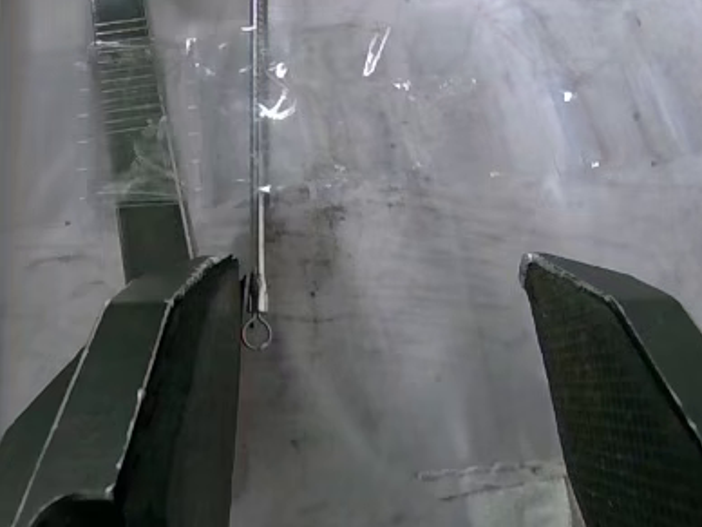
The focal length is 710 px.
Query: Depth reading at the spot at (205, 47) (cm)?
Result: 11.6
Query: the spot at (563, 413) further than 20 cm from cam
Result: No.
Query: What depth would a depth sensor at the camera report for the spot at (140, 323) (cm)?
Result: 6.6
Query: Estimate the distance from the camera to the spot at (322, 513). In cm, please.
Result: 9.4
